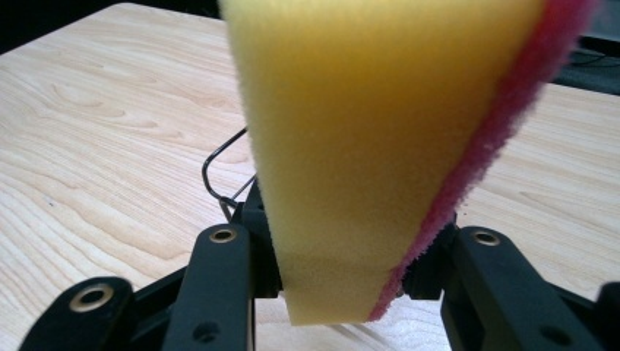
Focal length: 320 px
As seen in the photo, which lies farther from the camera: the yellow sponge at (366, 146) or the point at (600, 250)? The point at (600, 250)
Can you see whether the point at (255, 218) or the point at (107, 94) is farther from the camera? The point at (107, 94)
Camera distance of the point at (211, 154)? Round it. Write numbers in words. Twenty-nine centimetres
